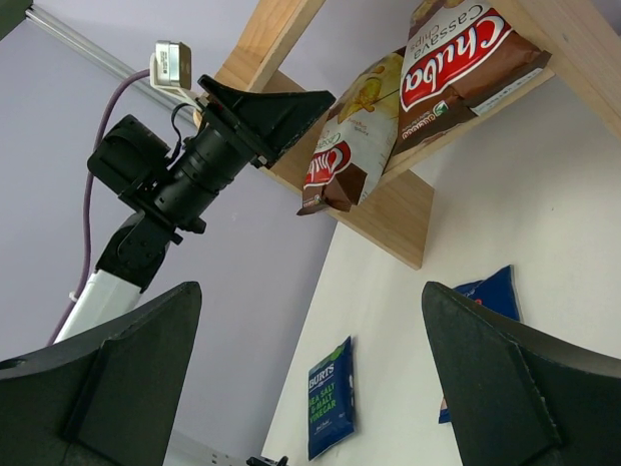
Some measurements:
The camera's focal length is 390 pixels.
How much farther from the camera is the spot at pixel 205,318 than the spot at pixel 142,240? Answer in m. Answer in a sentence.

The distance from the camera to the spot at pixel 205,318 exceeds that to the spot at pixel 142,240 by 0.54 m.

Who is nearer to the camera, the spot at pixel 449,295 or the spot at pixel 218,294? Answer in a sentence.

Comparing the spot at pixel 449,295 with the spot at pixel 218,294, the nearer to the camera is the spot at pixel 449,295.

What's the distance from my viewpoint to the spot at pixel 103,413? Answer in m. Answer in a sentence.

The range from the camera to the spot at pixel 103,413 is 0.08 m.

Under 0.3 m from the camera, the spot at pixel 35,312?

no

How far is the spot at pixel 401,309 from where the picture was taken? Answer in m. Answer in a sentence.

The z-distance from the camera to the spot at pixel 401,309 is 0.72 m.

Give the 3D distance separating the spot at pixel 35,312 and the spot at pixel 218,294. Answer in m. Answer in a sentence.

The straight-line distance between the spot at pixel 35,312 and the spot at pixel 218,294 is 0.38 m.

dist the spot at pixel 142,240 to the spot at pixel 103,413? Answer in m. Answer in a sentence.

The distance from the spot at pixel 142,240 to the spot at pixel 103,413 is 0.35 m.

